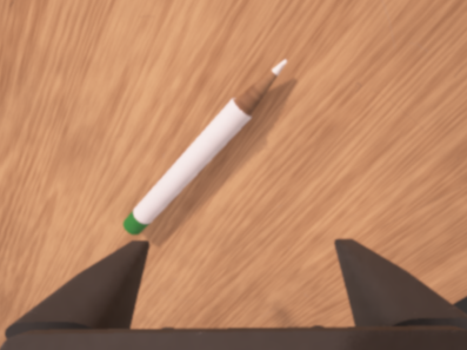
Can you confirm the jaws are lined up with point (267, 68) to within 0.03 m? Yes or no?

No

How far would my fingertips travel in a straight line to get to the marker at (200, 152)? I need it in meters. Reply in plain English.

I estimate 0.064 m.

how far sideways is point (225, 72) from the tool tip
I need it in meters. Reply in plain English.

Close to 0.008 m left.

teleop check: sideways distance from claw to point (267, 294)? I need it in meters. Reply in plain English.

Maybe 0.021 m right.

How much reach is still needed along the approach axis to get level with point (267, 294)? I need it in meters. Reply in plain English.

That'd be 0.073 m.

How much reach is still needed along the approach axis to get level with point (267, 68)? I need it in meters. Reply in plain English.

0.071 m or so.

